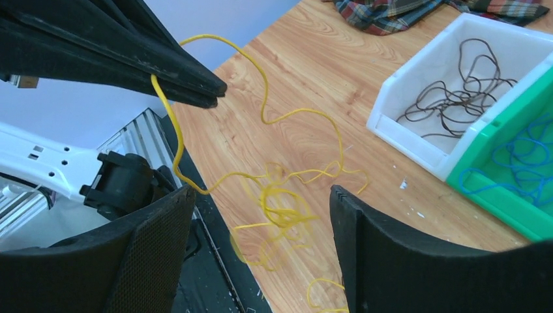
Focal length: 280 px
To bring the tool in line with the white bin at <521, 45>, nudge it right.
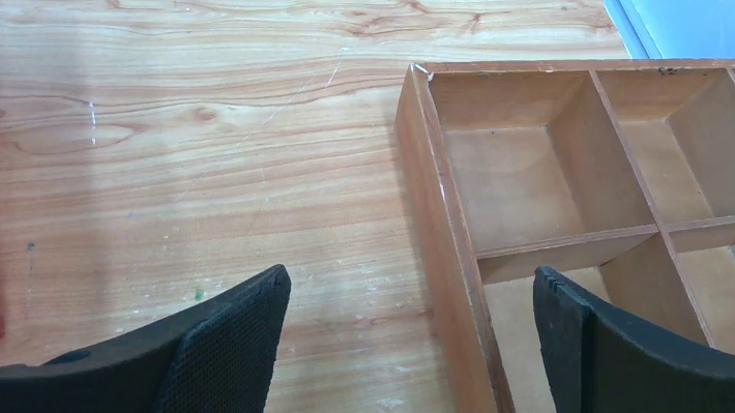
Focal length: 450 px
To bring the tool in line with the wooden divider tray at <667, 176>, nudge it right.
